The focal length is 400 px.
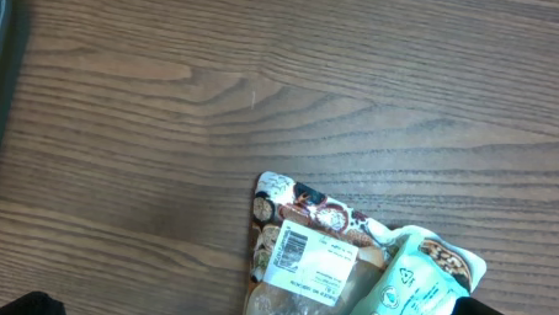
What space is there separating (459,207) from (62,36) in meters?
0.309

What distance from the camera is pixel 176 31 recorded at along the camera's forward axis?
28.9 centimetres

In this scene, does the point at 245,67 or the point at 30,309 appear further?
the point at 245,67

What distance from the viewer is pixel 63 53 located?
0.285m

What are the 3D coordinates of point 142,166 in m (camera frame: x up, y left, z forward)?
(-0.007, 0.098, 0.277)

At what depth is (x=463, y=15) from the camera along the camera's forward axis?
0.295m

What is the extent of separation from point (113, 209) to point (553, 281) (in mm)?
304

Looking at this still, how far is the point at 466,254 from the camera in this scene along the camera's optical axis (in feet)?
0.822

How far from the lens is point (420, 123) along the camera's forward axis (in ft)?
0.937

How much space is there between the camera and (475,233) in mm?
278

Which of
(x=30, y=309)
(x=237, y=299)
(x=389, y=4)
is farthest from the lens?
(x=389, y=4)

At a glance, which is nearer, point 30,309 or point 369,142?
point 30,309

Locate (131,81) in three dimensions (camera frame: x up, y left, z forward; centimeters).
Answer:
(5.5, 10.8, 28.4)

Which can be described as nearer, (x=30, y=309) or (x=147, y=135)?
(x=30, y=309)

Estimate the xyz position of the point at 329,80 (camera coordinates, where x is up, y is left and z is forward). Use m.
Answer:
(0.054, -0.034, 0.288)

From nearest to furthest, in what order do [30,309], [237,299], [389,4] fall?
[30,309]
[237,299]
[389,4]

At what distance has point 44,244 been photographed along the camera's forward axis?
270 mm

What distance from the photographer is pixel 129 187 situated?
0.276 meters

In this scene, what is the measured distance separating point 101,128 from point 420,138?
0.225 metres

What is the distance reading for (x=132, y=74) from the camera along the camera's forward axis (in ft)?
0.935

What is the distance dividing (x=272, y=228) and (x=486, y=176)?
0.503 feet

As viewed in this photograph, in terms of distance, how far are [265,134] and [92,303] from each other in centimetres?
16.9

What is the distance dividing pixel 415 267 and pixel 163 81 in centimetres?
20.9
